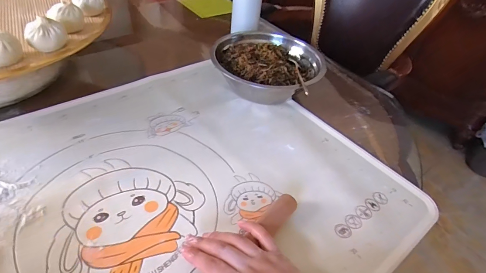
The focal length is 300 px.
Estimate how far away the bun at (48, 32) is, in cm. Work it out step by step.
Opposite edges: (23, 34), (68, 34)
True span ≈ 5.7 cm
Span in the image = 68 - 23 = 45 px
Depth = focal length · true span / span in the image = 300 · 5.7 / 45 = 38.0 cm
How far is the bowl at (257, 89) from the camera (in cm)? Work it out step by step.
Opposite edges: (210, 53), (326, 69)
True span ≈ 22.3 cm
Span in the image = √((326 - 210)² + (69 - 53)²) = 117 px
Depth = focal length · true span / span in the image = 300 · 22.3 / 117 = 57.2 cm
